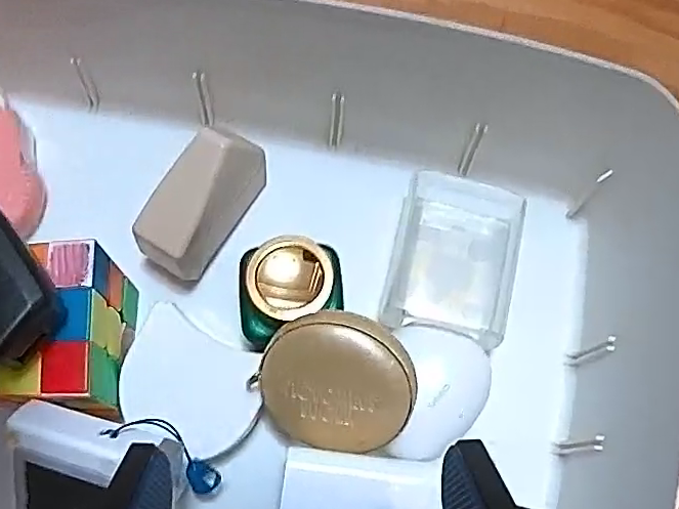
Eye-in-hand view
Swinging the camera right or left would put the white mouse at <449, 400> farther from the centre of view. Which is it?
left
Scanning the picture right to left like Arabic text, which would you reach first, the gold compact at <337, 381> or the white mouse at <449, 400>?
the white mouse
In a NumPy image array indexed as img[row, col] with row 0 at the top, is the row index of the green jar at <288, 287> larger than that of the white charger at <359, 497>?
no
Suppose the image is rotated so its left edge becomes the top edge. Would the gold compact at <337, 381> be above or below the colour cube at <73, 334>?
below
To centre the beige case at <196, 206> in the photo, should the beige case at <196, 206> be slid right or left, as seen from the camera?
right
